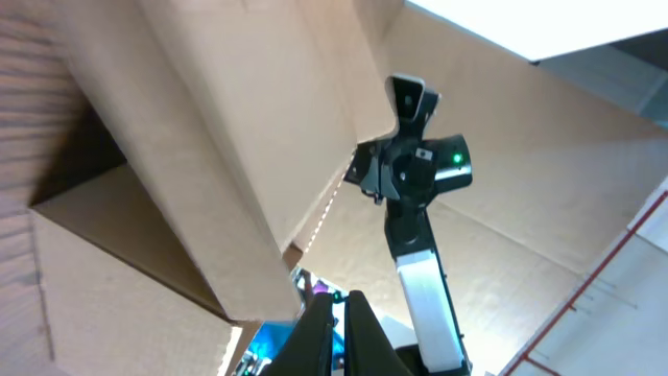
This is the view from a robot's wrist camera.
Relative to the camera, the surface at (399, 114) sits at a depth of 36.2 cm.
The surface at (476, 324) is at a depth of 99.1 cm.
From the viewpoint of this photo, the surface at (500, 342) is 99.2 cm away.
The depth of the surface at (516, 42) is 76.2 cm.
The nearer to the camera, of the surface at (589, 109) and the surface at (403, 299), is the surface at (589, 109).
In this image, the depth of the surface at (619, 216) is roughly 85.9 cm.
